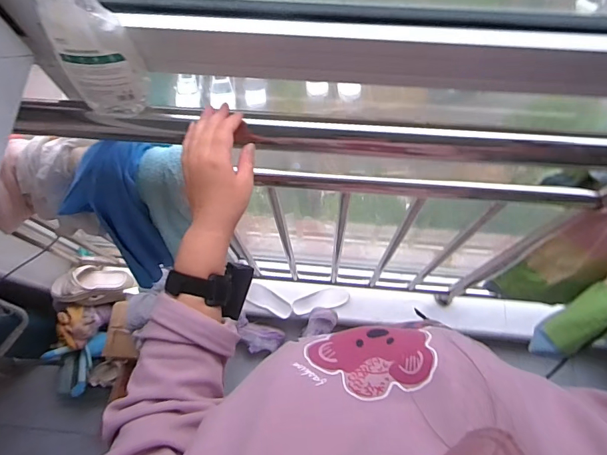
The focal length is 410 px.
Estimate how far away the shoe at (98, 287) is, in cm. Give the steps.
Edges: (53, 282), (133, 287)
True size across the view: about 28.5 cm
Apparent size = sqrt((133 - 53)^2 + (287 - 282)^2) = 80 px
Distance from the camera = focal length * true size / apparent size = 410 * 28.5 / 80 = 146.1 cm
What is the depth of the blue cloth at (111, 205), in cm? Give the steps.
Edges: (140, 142), (141, 288)
True size across the view: about 26.3 cm
Apparent size = sqrt((141 - 140)^2 + (288 - 142)^2) = 146 px
Distance from the camera = focal length * true size / apparent size = 410 * 26.3 / 146 = 73.9 cm
